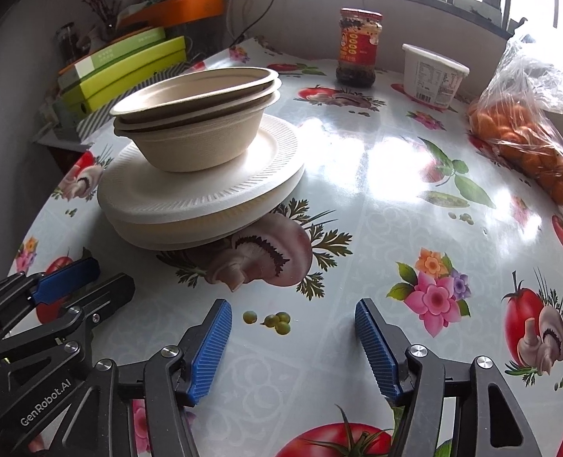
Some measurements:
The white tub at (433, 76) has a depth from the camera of 0.256 meters.
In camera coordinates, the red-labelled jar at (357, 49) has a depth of 0.276 meters.
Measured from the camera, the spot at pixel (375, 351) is 0.082 meters away.
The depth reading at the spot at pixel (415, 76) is 0.280 meters.
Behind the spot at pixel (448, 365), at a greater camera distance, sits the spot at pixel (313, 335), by 0.052 meters.
